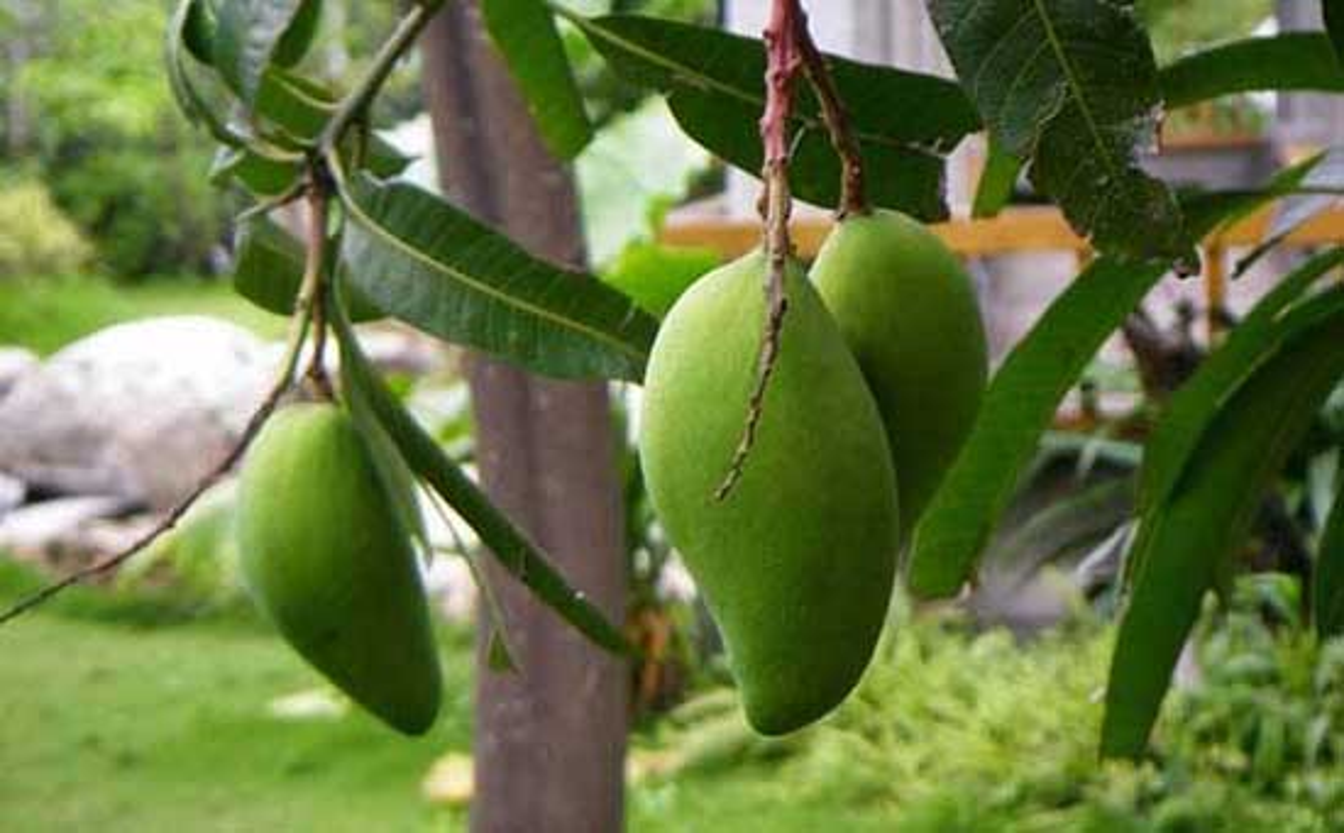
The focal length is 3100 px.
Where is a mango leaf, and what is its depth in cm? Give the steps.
Location: (739, 98)
Opposite edges: (568, 15), (939, 157)
Size in pixels = √((939 − 568)² + (157 − 15)²) = 397 px
Real size ≈ 11.3 cm
Depth = focal length × real size / size in pixels = 3100 × 11.3 / 397 = 88.2 cm
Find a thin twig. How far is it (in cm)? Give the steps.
Location: (316, 284)
Opposite edges: (316, 167), (321, 396)
Size in pixels = √((321 − 316)² + (396 − 167)²) = 229 px
Real size ≈ 6.4 cm
Depth = focal length × real size / size in pixels = 3100 × 6.4 / 229 = 86.6 cm
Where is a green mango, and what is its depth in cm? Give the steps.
Location: (783, 497)
Opposite edges: (724, 267), (817, 716)
Size in pixels = √((817 − 724)² + (716 − 267)²) = 459 px
Real size ≈ 10.1 cm
Depth = focal length × real size / size in pixels = 3100 × 10.1 / 459 = 68.2 cm
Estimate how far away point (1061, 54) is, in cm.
73.9
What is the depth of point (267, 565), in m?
0.82
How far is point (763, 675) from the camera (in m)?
0.69
